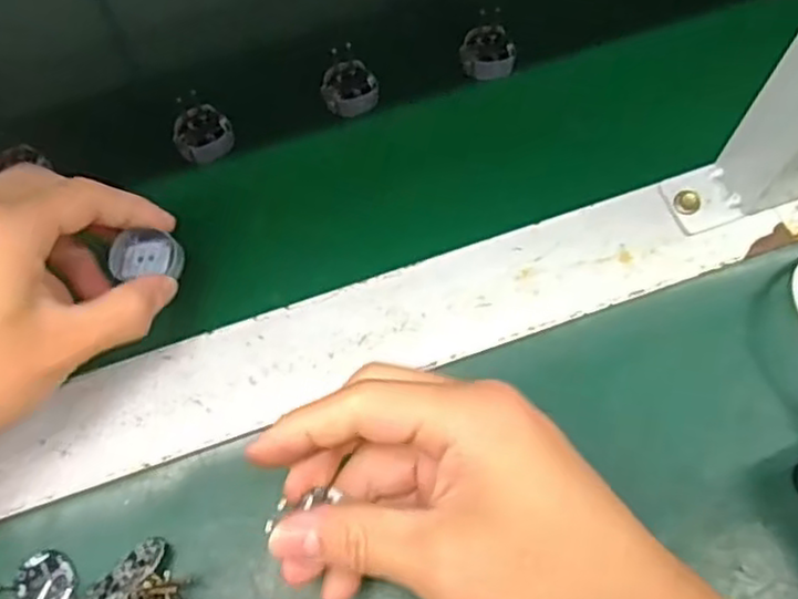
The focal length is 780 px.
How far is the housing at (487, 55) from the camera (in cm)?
41.6
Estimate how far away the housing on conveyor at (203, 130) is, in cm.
40.1
